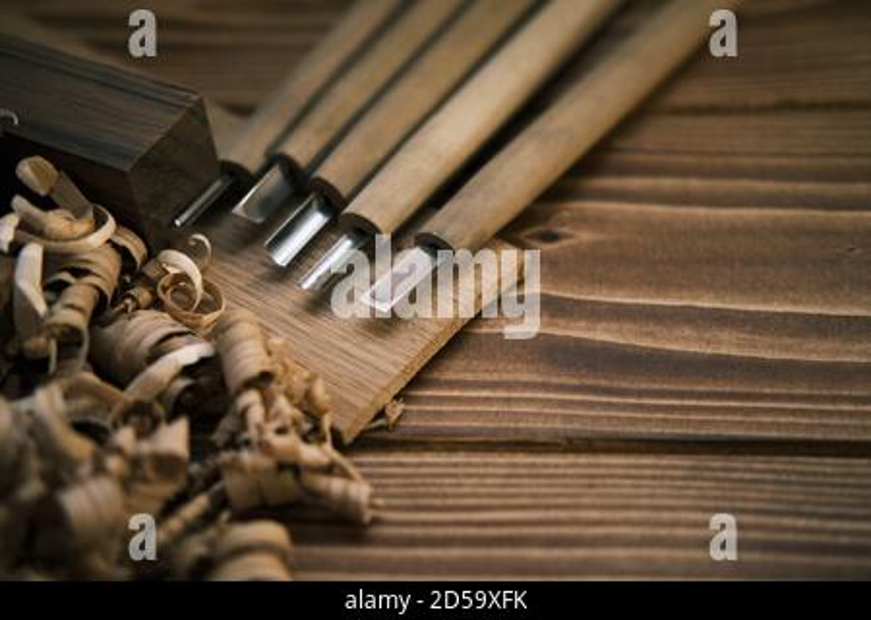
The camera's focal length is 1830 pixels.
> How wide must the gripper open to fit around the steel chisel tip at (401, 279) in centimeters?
About 0.9 cm.
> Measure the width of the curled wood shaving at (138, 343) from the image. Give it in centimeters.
About 1.6 cm.
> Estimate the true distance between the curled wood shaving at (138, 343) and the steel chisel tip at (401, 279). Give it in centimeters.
About 8.0 cm.
